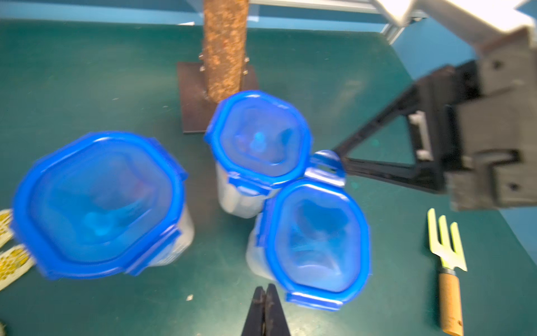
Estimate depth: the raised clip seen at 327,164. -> 153 mm.
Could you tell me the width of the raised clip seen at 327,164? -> 29 mm.
